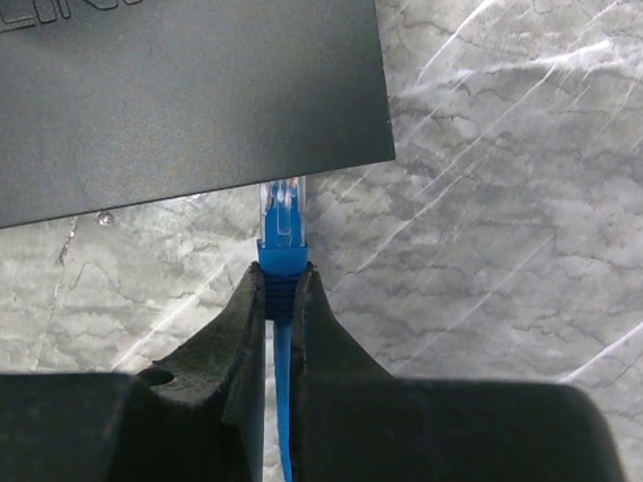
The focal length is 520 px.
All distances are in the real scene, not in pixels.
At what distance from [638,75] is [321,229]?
9.4 centimetres

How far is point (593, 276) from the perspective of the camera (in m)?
0.157

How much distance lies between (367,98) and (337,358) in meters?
0.057

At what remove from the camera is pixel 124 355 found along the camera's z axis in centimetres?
16.8

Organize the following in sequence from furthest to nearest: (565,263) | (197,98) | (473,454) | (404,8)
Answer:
(565,263)
(404,8)
(197,98)
(473,454)

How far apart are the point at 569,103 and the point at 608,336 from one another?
74 millimetres

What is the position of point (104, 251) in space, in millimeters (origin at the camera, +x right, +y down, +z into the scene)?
(-66, 3, 155)

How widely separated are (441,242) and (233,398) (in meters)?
0.104

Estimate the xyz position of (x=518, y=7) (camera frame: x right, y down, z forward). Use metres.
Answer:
(0.050, -0.060, 0.131)

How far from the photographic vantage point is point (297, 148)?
115 mm

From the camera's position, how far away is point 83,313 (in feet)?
0.533

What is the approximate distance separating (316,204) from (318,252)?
0.015 m

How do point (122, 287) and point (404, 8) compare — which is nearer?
point (404, 8)

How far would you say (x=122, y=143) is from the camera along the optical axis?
4.47 inches

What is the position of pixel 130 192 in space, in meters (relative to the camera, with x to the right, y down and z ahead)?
(-0.044, -0.011, 0.118)

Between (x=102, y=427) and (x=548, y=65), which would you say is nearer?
(x=102, y=427)

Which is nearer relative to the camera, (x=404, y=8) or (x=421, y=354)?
(x=404, y=8)

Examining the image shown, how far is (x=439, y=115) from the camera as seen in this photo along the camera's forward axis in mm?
140

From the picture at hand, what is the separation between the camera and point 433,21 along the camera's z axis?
0.433 feet

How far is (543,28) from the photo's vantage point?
133 mm

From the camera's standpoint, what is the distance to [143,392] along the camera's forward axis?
3.8 cm

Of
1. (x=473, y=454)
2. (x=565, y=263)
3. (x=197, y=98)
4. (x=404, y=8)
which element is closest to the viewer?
(x=473, y=454)

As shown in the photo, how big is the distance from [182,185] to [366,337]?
7.8 centimetres
